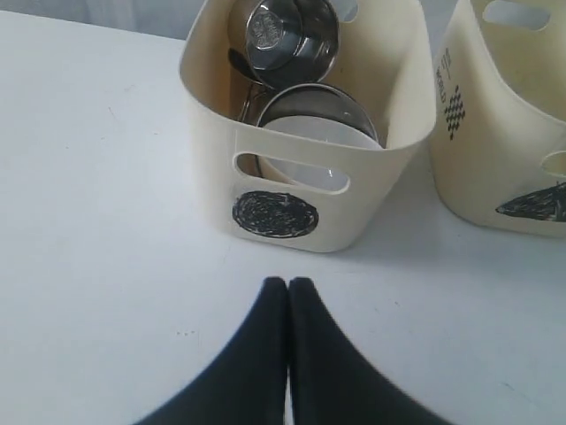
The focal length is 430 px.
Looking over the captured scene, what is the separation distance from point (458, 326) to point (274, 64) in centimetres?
26.2

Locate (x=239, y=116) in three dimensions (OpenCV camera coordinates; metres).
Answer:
(-0.041, -0.074, 0.418)

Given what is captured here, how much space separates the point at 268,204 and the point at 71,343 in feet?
0.557

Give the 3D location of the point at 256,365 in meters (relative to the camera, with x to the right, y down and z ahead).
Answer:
(-0.004, 0.030, 0.075)

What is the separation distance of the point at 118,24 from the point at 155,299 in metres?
0.448

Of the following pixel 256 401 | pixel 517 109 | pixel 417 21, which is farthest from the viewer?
pixel 417 21

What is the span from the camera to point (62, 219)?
37.4cm

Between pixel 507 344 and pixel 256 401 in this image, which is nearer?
pixel 256 401

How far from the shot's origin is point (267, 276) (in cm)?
36.4

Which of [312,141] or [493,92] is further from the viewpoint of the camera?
[493,92]

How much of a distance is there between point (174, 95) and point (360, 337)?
0.324 meters

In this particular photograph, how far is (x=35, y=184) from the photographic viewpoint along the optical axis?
0.393 m

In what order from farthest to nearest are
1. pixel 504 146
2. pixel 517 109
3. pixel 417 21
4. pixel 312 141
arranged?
pixel 417 21
pixel 504 146
pixel 517 109
pixel 312 141

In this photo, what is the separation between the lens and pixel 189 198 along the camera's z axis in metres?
0.405

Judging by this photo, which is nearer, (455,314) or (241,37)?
(455,314)

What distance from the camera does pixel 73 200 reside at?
1.270 ft

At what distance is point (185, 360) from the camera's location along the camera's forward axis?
312mm

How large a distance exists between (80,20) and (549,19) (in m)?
0.599

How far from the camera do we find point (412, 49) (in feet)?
1.244

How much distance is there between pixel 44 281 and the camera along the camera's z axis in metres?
0.337

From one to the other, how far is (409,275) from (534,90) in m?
0.321

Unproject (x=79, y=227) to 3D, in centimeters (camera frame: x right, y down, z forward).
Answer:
(-17.1, 3.0, 37.0)

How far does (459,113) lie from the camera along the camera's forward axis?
406 millimetres
